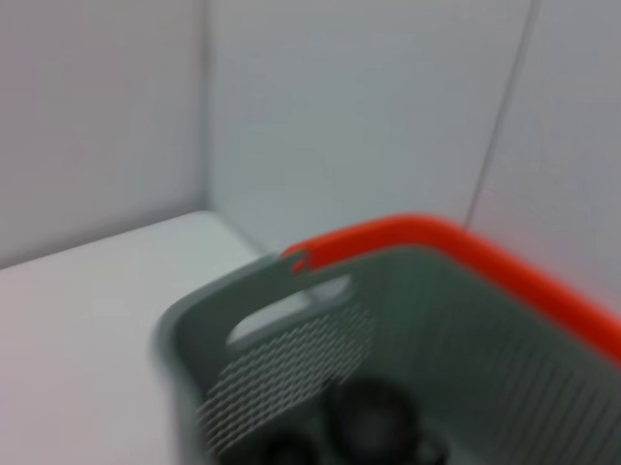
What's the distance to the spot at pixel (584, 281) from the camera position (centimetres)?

Roughly 43.4 cm.

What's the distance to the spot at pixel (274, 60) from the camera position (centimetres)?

Roughly 64.7 cm.

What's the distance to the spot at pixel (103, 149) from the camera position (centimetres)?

Roughly 68.8 cm.

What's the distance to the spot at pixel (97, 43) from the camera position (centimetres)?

Roughly 62.2 cm.

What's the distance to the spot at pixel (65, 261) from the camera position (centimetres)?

Roughly 68.5 cm.

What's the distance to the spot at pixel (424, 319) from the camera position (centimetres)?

Roughly 52.9 cm.

